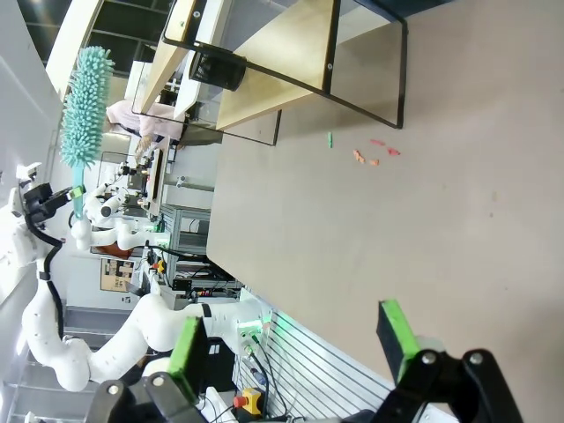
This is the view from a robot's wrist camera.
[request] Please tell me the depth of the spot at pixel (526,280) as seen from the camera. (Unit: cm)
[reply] Approx. 27.5 cm
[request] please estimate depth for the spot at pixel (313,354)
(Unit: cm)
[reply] Approx. 78.7 cm
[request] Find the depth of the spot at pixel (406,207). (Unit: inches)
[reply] Approx. 17.3 in
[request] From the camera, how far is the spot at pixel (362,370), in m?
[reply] Approx. 0.638 m
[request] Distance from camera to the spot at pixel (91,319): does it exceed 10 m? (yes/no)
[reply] No
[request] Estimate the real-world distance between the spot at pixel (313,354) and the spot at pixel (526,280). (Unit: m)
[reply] Approx. 0.620 m
